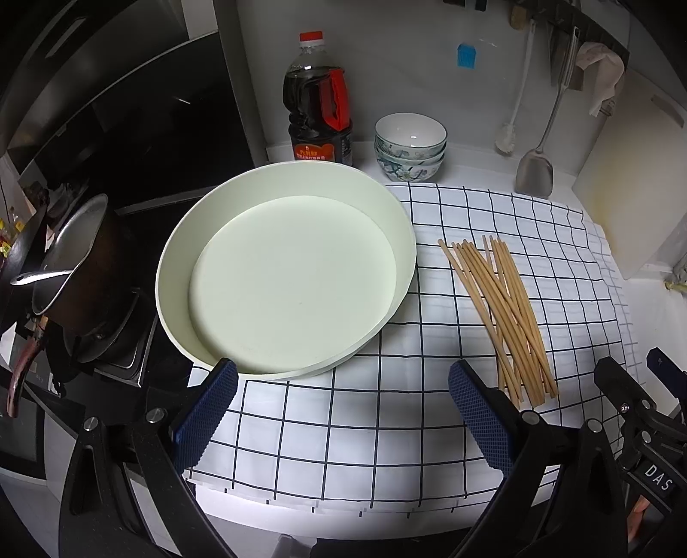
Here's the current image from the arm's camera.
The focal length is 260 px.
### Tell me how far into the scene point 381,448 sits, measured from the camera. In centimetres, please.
Point 381,448 sits about 22.3 centimetres away.

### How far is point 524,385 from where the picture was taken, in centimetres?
The camera is 24.4 centimetres from point 524,385.

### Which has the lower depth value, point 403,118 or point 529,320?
Point 529,320 is closest.

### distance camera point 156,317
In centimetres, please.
That's 30.9 centimetres.

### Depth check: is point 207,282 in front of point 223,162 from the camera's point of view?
yes

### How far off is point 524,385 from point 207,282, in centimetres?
It comes to 41.2 centimetres.

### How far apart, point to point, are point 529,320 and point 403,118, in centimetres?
Around 37.6 centimetres.

